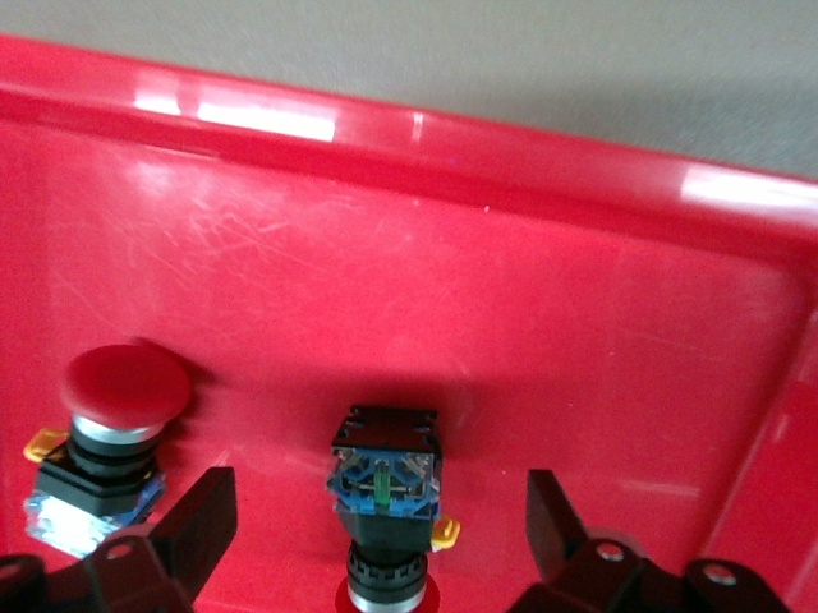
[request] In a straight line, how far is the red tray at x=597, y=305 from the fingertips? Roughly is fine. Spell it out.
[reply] Ten centimetres
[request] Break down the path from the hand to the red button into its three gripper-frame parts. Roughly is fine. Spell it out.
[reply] Left: nine centimetres, up: four centimetres, forward: zero centimetres
